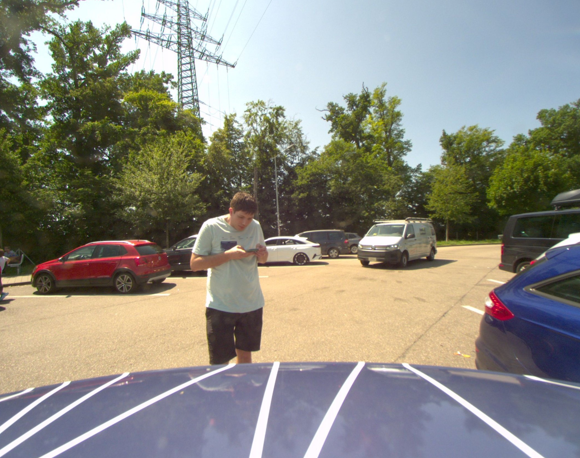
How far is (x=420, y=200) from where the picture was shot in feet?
116

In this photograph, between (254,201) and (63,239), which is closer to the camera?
(63,239)

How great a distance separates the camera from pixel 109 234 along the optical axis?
1937cm

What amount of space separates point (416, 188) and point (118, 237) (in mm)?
36204

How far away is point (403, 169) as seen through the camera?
35.0m

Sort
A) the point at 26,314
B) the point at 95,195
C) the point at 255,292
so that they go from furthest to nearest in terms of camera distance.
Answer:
the point at 95,195 → the point at 26,314 → the point at 255,292

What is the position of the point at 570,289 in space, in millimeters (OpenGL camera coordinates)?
(1626, -356, -1537)

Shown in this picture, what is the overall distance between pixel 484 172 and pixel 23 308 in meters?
51.5

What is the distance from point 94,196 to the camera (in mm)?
18947

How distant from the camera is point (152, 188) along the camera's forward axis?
50.7 feet

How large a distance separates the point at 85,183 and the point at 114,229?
455cm

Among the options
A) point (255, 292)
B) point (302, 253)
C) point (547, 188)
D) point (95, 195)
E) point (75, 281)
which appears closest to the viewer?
point (255, 292)

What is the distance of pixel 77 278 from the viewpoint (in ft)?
21.6

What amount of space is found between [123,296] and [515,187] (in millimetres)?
32884

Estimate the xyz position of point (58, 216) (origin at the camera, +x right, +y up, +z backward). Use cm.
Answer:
(-1827, 100, -1882)

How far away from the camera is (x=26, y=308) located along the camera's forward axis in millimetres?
5913

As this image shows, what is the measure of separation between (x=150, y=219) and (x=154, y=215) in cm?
70

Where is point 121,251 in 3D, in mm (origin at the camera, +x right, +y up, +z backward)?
(-4742, -636, -6763)

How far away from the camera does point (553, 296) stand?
1586 millimetres

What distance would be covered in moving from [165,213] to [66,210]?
36.3 feet

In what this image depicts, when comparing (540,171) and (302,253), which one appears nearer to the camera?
(302,253)

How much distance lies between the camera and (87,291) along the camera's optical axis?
21.5ft

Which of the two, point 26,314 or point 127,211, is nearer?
point 26,314
